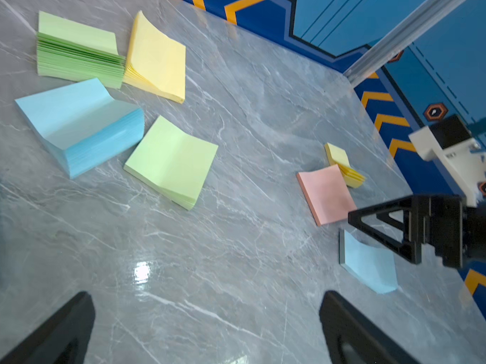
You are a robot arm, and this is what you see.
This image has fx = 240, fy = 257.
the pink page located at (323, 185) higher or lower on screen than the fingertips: higher
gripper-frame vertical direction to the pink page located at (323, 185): down
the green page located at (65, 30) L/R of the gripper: left
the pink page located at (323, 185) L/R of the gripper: right
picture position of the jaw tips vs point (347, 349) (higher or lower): higher
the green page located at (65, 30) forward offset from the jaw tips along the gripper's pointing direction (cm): 22.9
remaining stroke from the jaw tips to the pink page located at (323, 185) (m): 0.255
